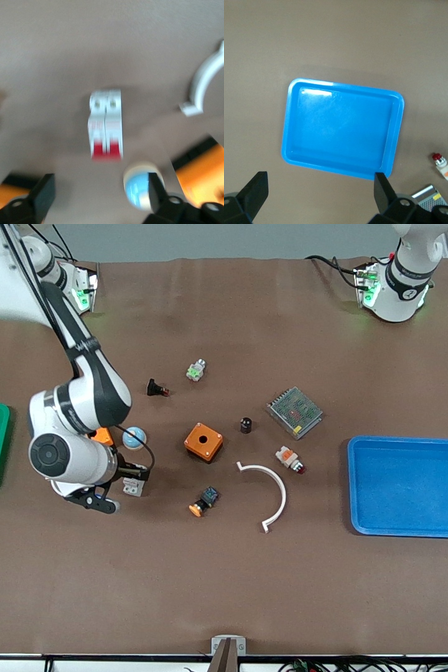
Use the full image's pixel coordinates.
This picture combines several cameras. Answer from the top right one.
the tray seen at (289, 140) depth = 55.5 cm
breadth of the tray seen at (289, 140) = 33.3 cm
